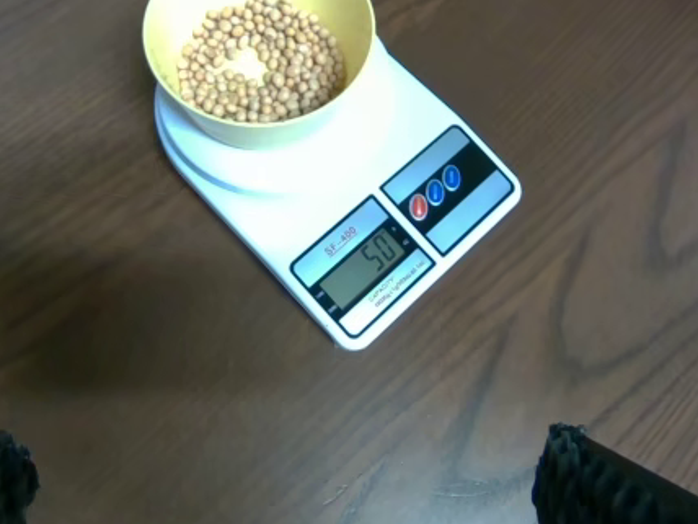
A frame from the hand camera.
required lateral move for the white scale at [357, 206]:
Right
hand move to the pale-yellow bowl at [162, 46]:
0.066 meters to the left, 0.059 meters up and 0.235 meters forward
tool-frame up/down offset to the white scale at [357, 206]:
0.026 meters down
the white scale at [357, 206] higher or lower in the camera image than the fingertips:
Higher
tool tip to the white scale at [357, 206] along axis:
0.225 meters
